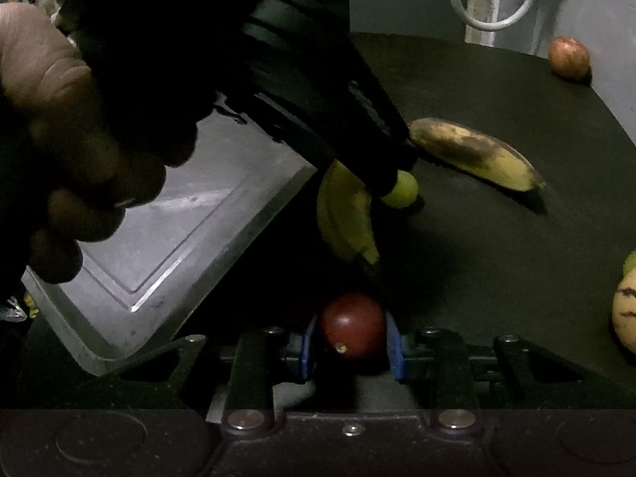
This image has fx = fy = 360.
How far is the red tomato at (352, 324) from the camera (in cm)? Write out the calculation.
Actual size ≈ 2.7 cm
Opposite edges: (352, 293), (352, 361)
Size in pixels = 361 - 293 = 68 px
Depth = focal length · actual size / size in pixels = 360 · 2.7 / 68 = 14.3 cm
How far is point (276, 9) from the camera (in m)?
0.081
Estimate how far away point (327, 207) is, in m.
0.188
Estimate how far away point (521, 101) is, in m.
0.343
